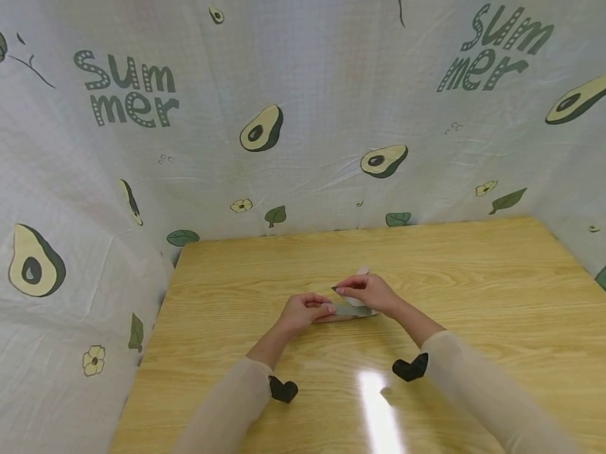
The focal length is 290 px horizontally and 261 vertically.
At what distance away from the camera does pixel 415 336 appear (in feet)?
1.577

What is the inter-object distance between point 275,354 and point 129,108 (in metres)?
0.541

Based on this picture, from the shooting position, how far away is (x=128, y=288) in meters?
0.585

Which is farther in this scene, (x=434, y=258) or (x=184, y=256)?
(x=184, y=256)

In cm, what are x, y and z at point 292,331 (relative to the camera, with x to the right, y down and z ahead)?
(-1.9, 20.9, 51.9)

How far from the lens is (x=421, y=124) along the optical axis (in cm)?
54.8

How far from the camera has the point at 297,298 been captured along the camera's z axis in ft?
1.870

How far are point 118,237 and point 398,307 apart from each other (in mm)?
554

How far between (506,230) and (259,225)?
0.670 metres

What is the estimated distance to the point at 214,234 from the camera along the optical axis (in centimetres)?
83.9

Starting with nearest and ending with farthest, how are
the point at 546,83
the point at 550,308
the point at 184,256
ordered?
the point at 546,83, the point at 550,308, the point at 184,256

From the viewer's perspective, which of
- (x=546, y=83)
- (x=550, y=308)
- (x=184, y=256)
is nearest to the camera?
(x=546, y=83)

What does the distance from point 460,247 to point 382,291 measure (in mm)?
365

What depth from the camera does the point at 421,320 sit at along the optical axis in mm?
476

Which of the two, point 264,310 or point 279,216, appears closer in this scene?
point 264,310

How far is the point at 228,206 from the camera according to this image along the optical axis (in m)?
0.725

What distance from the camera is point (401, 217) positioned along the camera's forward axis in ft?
2.627

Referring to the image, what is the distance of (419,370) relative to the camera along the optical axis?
0.439 metres

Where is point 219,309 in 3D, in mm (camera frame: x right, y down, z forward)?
(-200, 218, 684)

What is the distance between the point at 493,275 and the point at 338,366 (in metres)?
0.437

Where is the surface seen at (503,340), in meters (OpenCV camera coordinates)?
(0.390, 0.246, 0.575)

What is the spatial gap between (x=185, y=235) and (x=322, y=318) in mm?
482

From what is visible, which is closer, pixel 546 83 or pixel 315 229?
pixel 546 83
